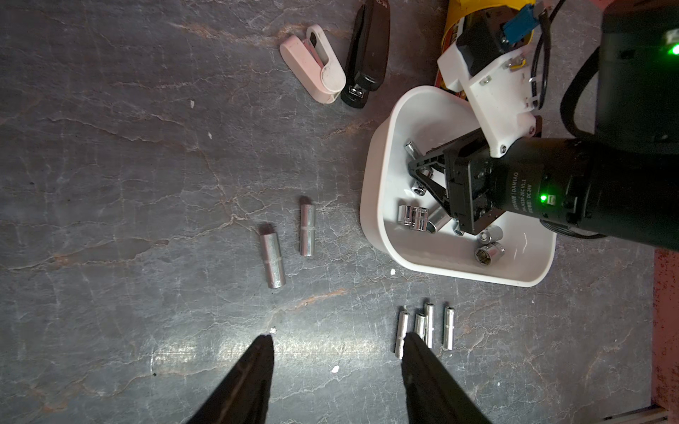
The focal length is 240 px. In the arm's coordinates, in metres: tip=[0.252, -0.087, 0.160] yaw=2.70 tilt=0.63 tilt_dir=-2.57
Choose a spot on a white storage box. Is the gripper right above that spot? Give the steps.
White storage box: pixel (430, 117)
Where the gripper would land: (283, 273)
Error right in the picture ~ 0.149 m
Error up in the picture ~ 0.152 m
Picture right, in the arm's axes = (cos(yaw), sin(yaw)) = (cos(2.70), sin(2.70)) = (-0.904, 0.427)
Picture up, in the arm's axes = (-sin(yaw), cos(yaw)) = (-0.427, -0.904)
Move = error right * picture right + error up * picture up = 0.149 * (-0.904, 0.427) + 0.152 * (-0.427, -0.904) = (-0.200, -0.074) m
New position = tip + move = (0.252, -0.087) + (-0.200, -0.074) = (0.052, -0.161) m
Length of the move = sqrt((-0.200)**2 + (-0.074)**2) = 0.213 m
Lined up (within 0.02 m)? 0.213 >= 0.02, so no
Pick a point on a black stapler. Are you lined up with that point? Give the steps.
Black stapler: pixel (369, 47)
Where the gripper would land: (283, 273)
Error right in the picture ~ 0.075 m
Error up in the picture ~ 0.205 m
Picture right, in the arm's axes = (cos(yaw), sin(yaw)) = (cos(2.70), sin(2.70)) = (-0.904, 0.427)
Picture up, in the arm's axes = (-sin(yaw), cos(yaw)) = (-0.427, -0.904)
Move = error right * picture right + error up * picture up = 0.075 * (-0.904, 0.427) + 0.205 * (-0.427, -0.904) = (-0.155, -0.153) m
New position = tip + move = (0.252, -0.087) + (-0.155, -0.153) = (0.097, -0.240) m
Length of the move = sqrt((-0.155)**2 + (-0.153)**2) = 0.218 m
Lined up (within 0.02 m)? 0.218 >= 0.02, so no
